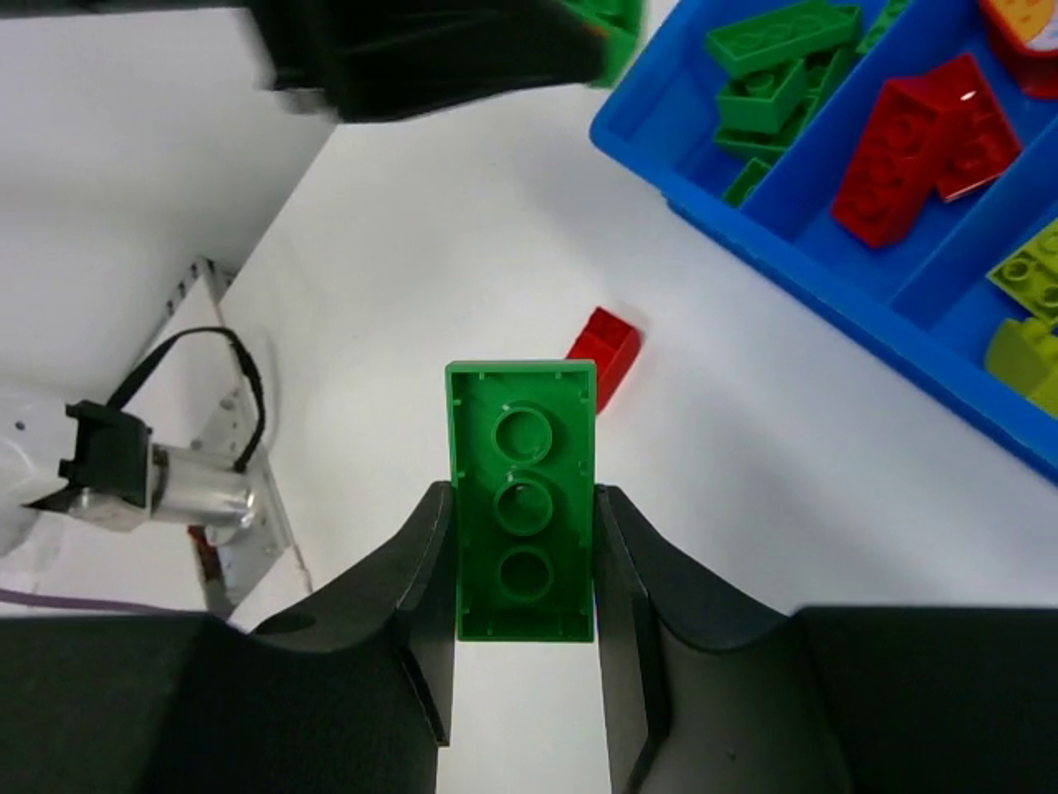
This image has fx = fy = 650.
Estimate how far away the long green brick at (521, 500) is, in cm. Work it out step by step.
Real size ≈ 6.2 cm
Edges: (521, 363), (521, 640)
Size in pixels = 640 - 363 = 277 px
Depth = focal length × real size / size in pixels = 650 × 6.2 / 277 = 14.5 cm
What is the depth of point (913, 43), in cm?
28.5
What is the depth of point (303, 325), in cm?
61.4
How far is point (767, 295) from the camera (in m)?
0.34
